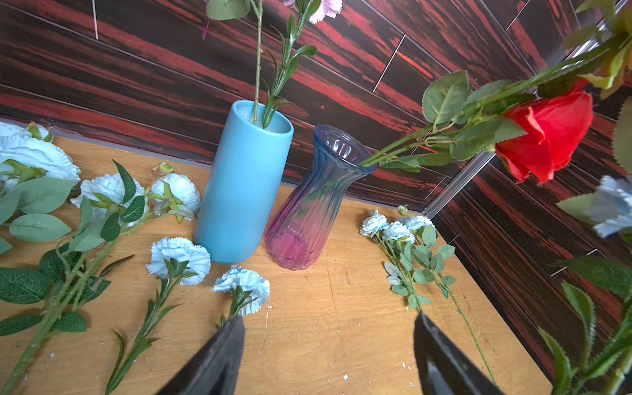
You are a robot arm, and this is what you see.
With respect to the TCP, which is closer, the purple vase seen at (297, 233) or the red rose seen at (556, 121)?

red rose

In the left-right direction, how far is the blue vase seen at (251, 157) from the fingers in centimetres? Round it. Number only. Positive means right.

-8

How far in front of the end effector tip, along its axis, is the blue vase seen at (251, 157) in centimetres? Round it. Number only.

17

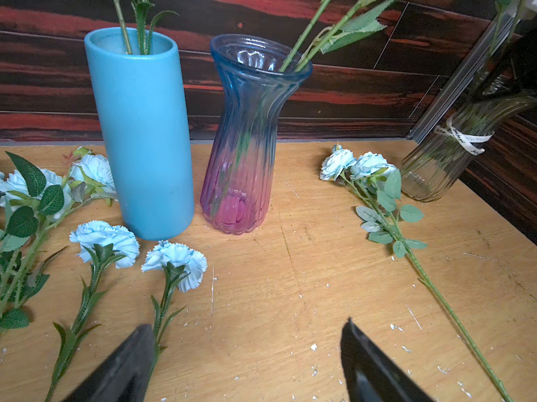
In the left-right direction, how far is the blue vase seen at (137, 88) from the fingers in centimetres? Round it. Number only. Count right as positive.

-8

How far in front of the end effector tip, along its axis, is the blue vase seen at (137, 88) in centimetres? Round it. Number only.

14

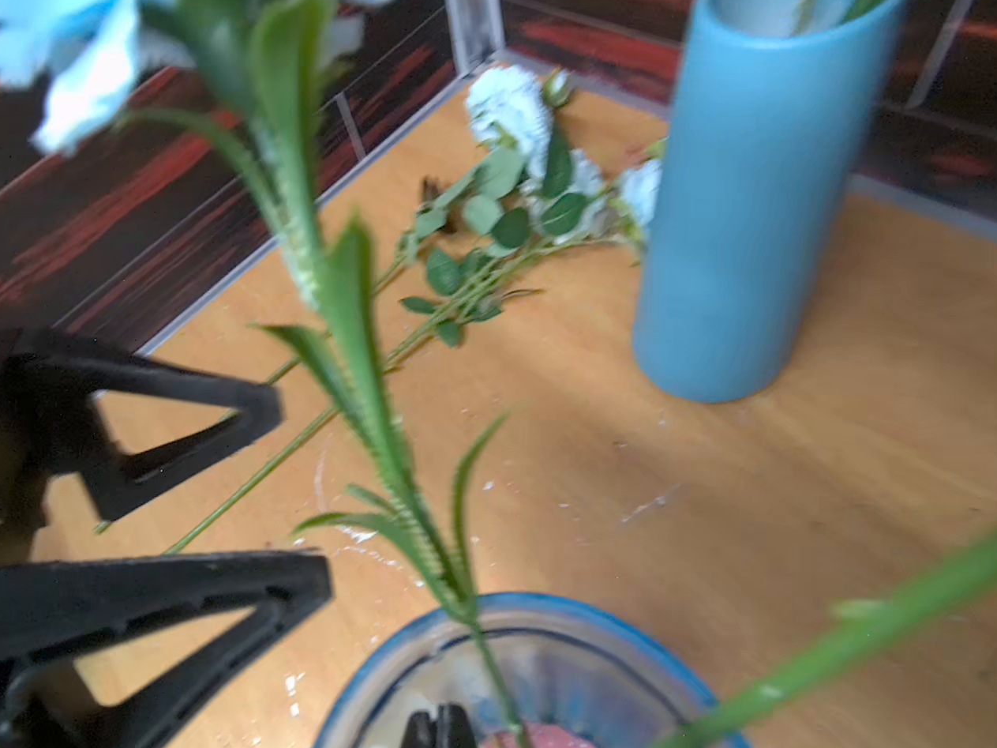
In the left-right direction, how far is the blue vase seen at (773, 108) from the fingers in centimetres? Round it. Number only. Use signs: + is right.

14

How far in front of the end effector tip, along its axis, is the blue vase seen at (773, 108) in centimetres? Round it. Number only.

19

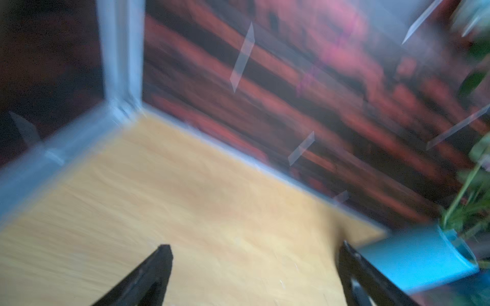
In the left-right direction, how far is the green stem seen at (444, 220) from the fingers in centimetres? Round it. Number only. Count right as positive.

32

How far in front of the end effector tip, along its axis, is the blue vase seen at (417, 257) in centimetres? Round it. Number only.

12

